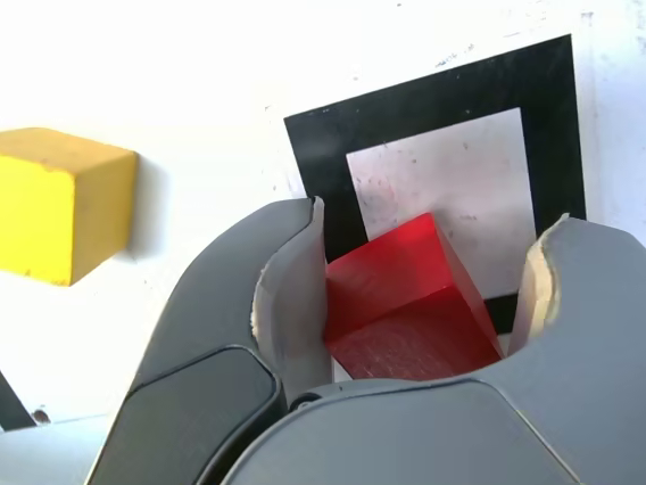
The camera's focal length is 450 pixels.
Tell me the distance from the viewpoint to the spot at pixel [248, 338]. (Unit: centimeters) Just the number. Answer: 7.5
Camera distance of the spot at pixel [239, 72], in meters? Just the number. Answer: 0.155
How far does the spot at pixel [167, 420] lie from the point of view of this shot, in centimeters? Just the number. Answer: 6.4
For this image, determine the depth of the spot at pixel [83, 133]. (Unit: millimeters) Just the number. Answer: 167
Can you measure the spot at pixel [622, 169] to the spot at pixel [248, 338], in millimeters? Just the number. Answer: 149
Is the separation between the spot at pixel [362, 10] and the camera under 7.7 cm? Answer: No.
